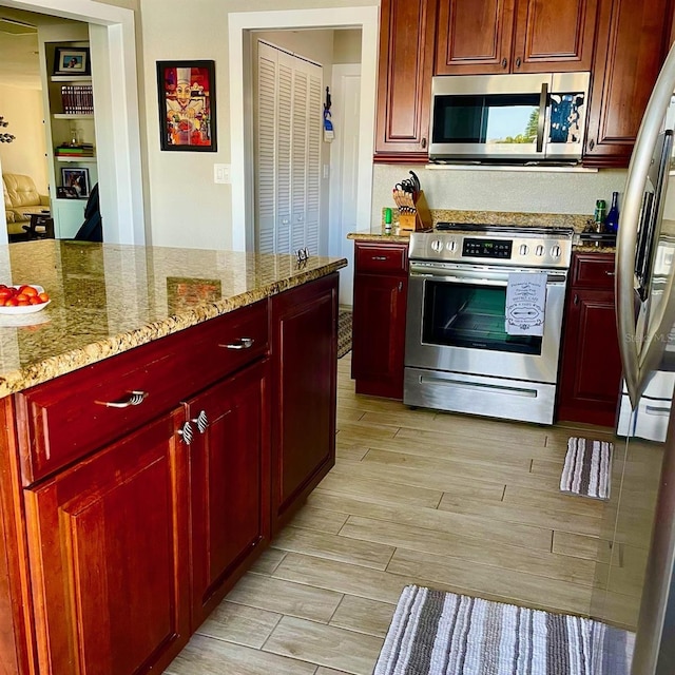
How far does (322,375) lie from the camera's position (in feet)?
7.75

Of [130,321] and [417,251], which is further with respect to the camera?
[417,251]

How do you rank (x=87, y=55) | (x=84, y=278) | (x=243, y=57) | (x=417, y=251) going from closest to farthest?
(x=84, y=278)
(x=417, y=251)
(x=243, y=57)
(x=87, y=55)

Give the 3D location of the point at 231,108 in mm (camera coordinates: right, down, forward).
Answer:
(-667, -1443, 4199)

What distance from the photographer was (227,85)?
13.8 ft

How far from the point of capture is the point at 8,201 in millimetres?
10297

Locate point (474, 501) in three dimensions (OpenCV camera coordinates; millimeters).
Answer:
(535, 642, 2613)

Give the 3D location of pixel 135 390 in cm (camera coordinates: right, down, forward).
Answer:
(-40, 10, 131)

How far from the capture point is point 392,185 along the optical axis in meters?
4.06

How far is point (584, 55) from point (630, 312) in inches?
102

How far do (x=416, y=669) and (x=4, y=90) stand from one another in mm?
12186

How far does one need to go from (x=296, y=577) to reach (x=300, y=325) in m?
0.79

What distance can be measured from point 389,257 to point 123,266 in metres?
1.69

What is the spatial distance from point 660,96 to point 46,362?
1.05 m

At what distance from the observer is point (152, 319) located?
138 centimetres

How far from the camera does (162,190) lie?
4496mm

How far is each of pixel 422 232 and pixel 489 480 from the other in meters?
1.36

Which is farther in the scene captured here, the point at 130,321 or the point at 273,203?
the point at 273,203

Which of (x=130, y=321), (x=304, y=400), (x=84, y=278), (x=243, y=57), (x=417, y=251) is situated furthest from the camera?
(x=243, y=57)

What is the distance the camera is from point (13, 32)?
6691mm

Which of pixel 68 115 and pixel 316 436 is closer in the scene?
pixel 316 436

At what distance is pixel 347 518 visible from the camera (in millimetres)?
2465

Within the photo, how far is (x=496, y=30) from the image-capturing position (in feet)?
11.0
